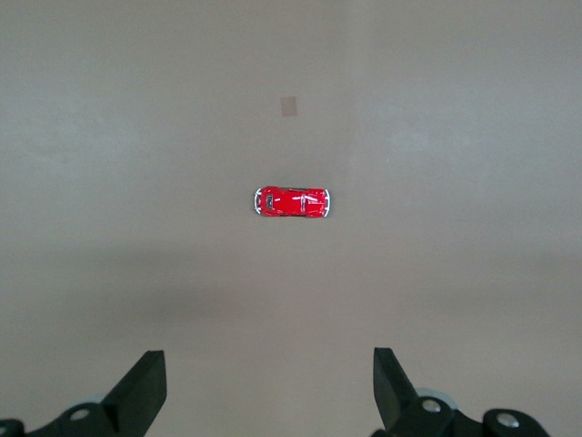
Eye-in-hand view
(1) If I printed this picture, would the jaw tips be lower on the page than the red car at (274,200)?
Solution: yes
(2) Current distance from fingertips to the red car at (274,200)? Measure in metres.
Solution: 0.392 metres
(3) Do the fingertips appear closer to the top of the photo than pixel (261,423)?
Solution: yes
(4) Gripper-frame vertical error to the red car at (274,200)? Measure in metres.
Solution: 0.062 metres up
